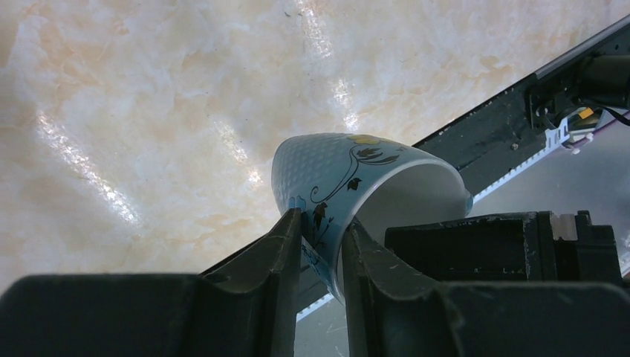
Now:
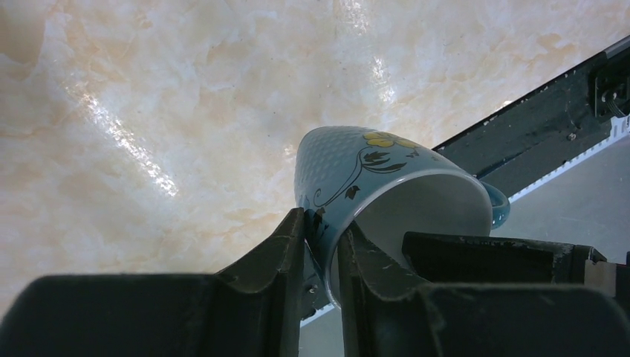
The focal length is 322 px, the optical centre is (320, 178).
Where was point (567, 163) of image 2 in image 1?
[512, 170]
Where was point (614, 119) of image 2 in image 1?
[547, 131]
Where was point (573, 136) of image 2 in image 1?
[515, 146]
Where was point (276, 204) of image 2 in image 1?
[248, 209]
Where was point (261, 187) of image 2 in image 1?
[232, 192]
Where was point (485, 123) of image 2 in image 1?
[440, 133]
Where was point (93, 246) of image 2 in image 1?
[55, 255]
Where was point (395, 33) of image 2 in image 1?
[357, 49]
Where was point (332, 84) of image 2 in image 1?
[301, 94]
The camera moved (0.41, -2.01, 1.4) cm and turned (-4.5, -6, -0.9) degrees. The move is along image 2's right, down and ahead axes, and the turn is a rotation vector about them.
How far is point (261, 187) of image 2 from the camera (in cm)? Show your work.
In image 1: (232, 192)
Lens distortion: small
With the camera's turn undone = (232, 192) rotated by (4.5, 6, 0.9) degrees = (267, 166)
Parallax in y = 166 - 187 = -21 px
Pixels from centre = 166 - 178 = -12 px
Depth = (focal length * move down - pixels from centre * move ahead) / parallax = (322 * (-2.01) - (-12) * 1.4) / (-21) = (-647.22 - (-16.8)) / (-21) = -630.42 / (-21) = 30.0 cm
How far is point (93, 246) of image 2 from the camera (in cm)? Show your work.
In image 1: (55, 255)
Lens distortion: small
With the camera's turn undone = (55, 255) rotated by (4.5, 6, 0.9) degrees = (110, 220)
Parallax in y = 220 - 246 = -26 px
Pixels from centre = 220 - 178 = 42 px
Depth = (focal length * move down - pixels from centre * move ahead) / parallax = (322 * (-2.01) - 42 * 1.4) / (-26) = (-647.22 - 58.8) / (-26) = -706.02 / (-26) = 27.2 cm
